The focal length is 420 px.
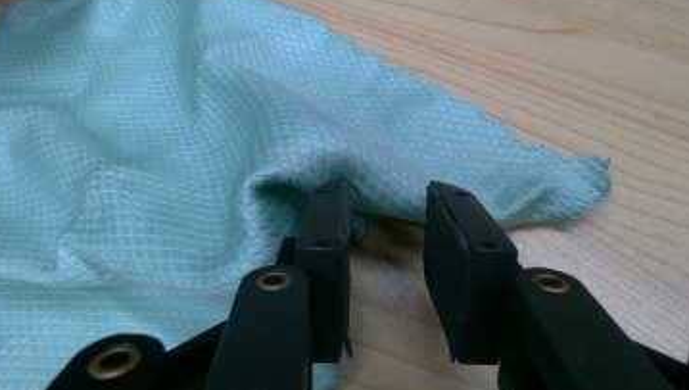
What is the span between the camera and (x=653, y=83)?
13.9 cm

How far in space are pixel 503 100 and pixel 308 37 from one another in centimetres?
7.4

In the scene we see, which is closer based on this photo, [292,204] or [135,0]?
[292,204]

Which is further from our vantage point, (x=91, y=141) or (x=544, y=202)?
(x=91, y=141)

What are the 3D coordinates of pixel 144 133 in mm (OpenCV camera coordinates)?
(-69, -21, 147)

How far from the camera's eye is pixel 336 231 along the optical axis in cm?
8.0

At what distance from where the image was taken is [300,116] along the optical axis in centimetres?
11.4

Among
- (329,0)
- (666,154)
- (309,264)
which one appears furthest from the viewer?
(329,0)

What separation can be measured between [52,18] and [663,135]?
238 millimetres

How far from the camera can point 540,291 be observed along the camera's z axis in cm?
6.7

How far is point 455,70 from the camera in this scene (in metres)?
0.15

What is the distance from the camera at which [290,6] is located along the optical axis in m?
0.16

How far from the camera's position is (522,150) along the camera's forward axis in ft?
0.39

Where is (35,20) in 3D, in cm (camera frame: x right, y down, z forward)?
(-13.1, -7.4, 18.0)

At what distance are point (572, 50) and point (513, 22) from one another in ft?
0.08

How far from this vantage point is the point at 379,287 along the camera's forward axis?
0.390ft

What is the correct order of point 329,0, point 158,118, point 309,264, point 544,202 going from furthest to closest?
point 329,0 → point 158,118 → point 544,202 → point 309,264

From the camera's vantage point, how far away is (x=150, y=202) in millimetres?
119

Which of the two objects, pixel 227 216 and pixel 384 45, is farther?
pixel 384 45

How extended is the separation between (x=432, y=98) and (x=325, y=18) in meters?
0.07

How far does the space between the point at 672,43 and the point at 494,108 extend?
7.0cm

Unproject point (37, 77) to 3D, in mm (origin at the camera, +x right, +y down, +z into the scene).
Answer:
(-123, -47, 169)

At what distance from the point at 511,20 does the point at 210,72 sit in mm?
113
